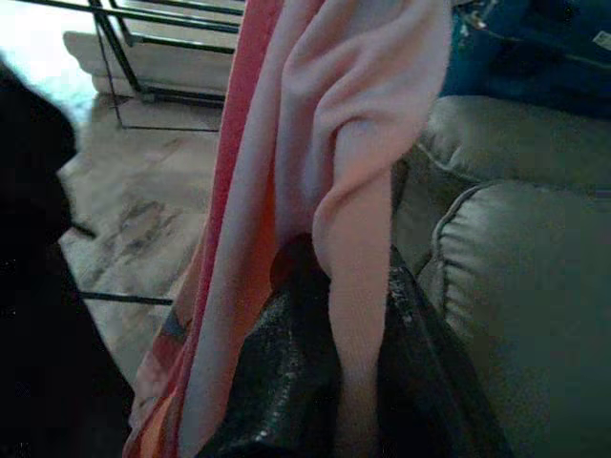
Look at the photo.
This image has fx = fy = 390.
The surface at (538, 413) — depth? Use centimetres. 24.3 cm
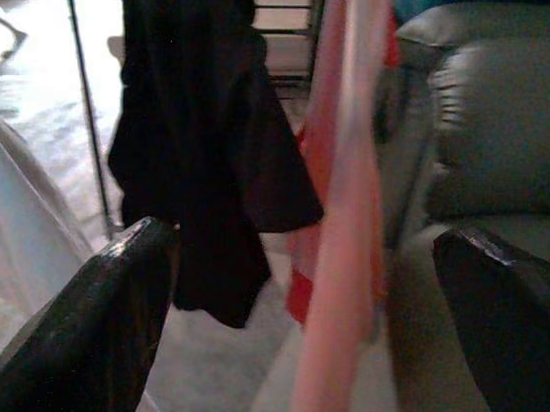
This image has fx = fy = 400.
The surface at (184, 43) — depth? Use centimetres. 29.1 cm
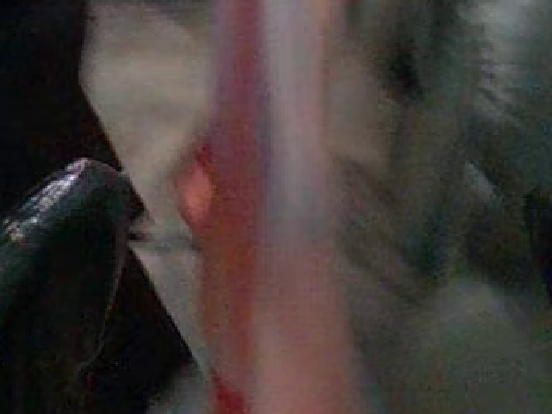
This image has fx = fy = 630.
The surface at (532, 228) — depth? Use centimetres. 10.0 cm
